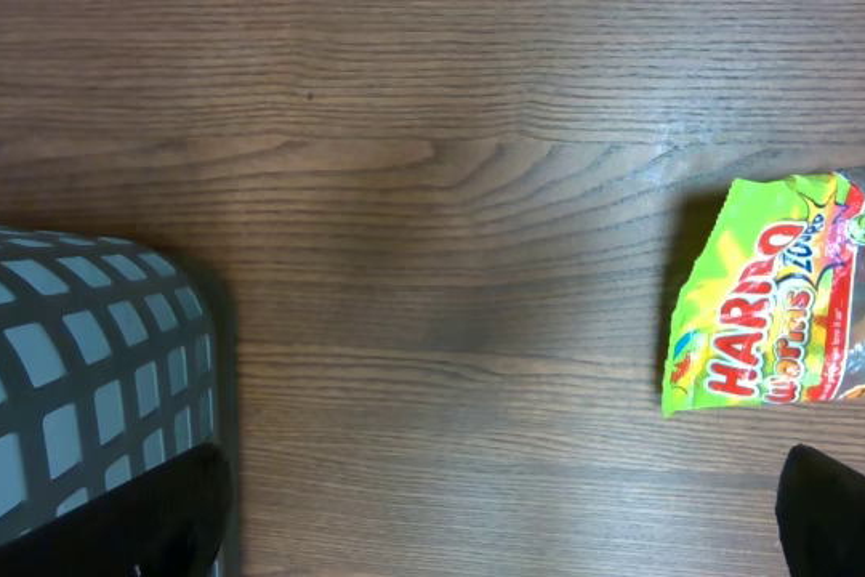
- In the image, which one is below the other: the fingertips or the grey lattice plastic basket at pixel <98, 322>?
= the fingertips
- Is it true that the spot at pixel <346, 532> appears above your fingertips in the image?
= nope
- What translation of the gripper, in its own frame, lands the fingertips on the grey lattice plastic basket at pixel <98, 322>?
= 15.3 cm left, 2.7 cm down, 10.2 cm forward
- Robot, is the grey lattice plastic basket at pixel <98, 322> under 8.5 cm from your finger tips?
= nope
